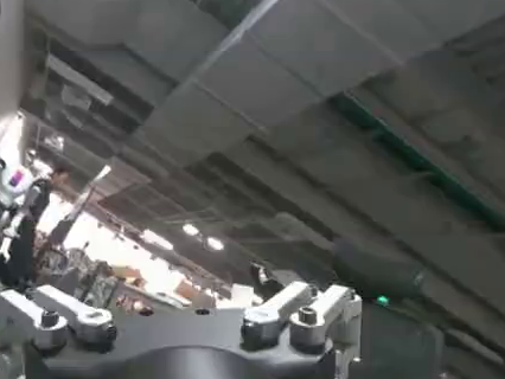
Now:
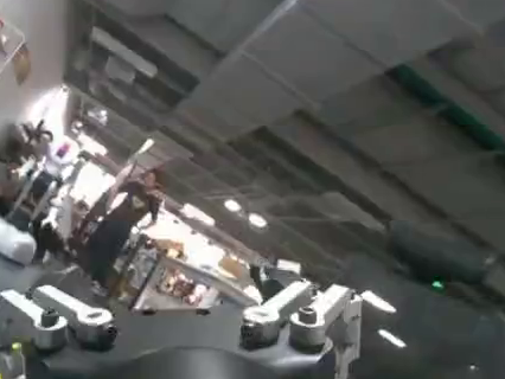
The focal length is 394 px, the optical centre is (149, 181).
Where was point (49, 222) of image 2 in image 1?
[1, 253]
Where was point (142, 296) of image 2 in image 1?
hidden
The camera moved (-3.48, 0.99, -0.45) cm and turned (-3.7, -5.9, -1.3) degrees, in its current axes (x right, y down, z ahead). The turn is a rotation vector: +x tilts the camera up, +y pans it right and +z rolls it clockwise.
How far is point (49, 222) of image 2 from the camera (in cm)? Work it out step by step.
Match in image 1: (1, 253)
Lens distortion: small
Corrected for the turn = (1, 253) rotated by (3.7, 5.9, 1.3) degrees = (46, 222)
Disparity in x = 46 - 49 = -3 px, too small to triangulate
Depth by eye ≈ 462.9 cm
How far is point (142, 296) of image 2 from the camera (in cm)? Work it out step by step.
Match in image 1: hidden, so can't triangulate
Depth by eye ≈ 378.5 cm
